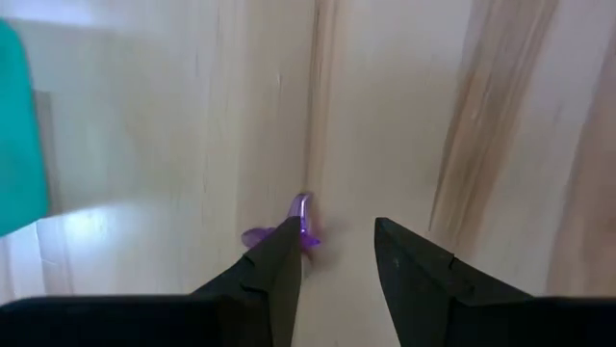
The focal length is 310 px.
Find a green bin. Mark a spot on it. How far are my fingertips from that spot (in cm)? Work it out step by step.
Where the fingertips would meet: pixel (339, 231), depth ≈ 11.0 cm
Green bin: pixel (19, 145), depth ≈ 16.1 cm
Ahead = object depth - fingertip depth = 16.1 - 11.0 = 5.1 cm
Right of the fingertips ≈ -16.2 cm
Down from the fingertips ≈ -3.5 cm
Distance = sqrt(ahead^2 + right^2 + down^2) = sqrt(5.1^2 + (-16.2)^2 + (-3.5)^2) = 17.3 cm
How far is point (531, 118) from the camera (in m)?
0.111
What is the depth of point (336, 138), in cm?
13.1
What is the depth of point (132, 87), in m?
0.149
